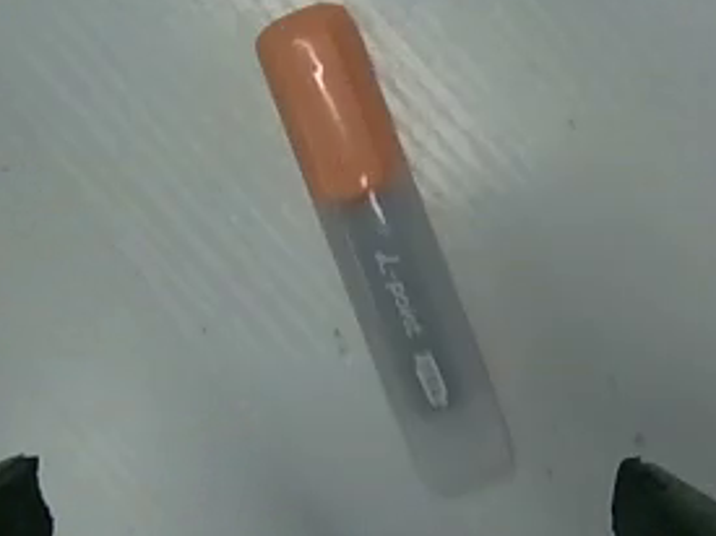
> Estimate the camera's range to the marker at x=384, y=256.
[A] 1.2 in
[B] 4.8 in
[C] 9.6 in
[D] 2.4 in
C
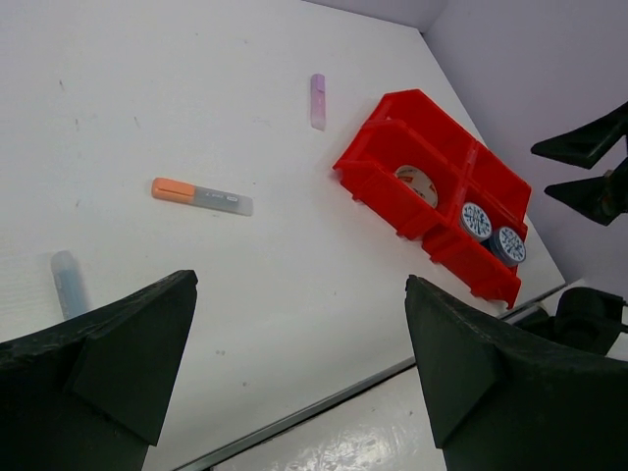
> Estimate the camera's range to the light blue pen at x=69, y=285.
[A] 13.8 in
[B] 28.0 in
A
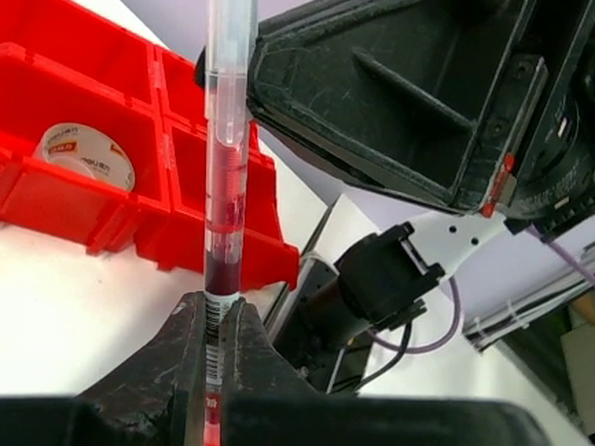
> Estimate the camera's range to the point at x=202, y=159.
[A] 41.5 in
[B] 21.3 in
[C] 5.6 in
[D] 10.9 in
B
